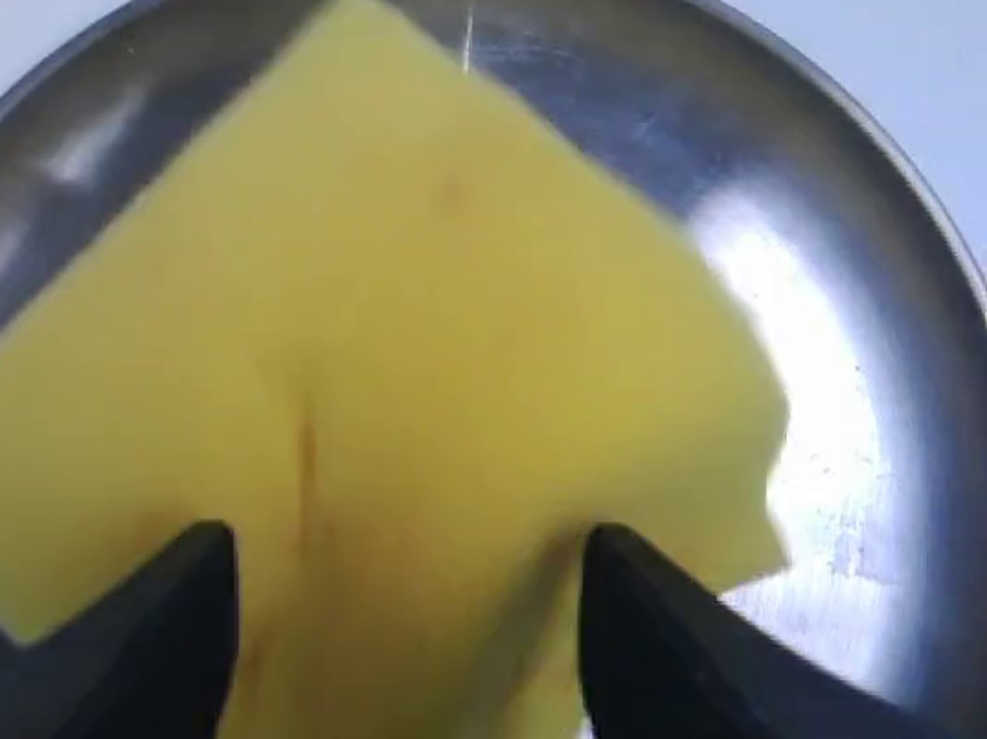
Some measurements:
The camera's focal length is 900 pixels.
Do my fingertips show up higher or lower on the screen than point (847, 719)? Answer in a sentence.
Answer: In the photo, the fingertips appear higher than point (847, 719).
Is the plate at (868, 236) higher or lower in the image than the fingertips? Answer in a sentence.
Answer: In the image, the plate at (868, 236) appears higher than the fingertips.
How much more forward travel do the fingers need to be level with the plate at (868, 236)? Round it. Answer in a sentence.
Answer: For the fingertips to be even with the plate at (868, 236), the arm must advance 9 cm.
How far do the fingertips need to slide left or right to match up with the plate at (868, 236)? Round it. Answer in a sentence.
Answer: I need to move sideways to line up with the plate at (868, 236), and the move is 10 cm right.
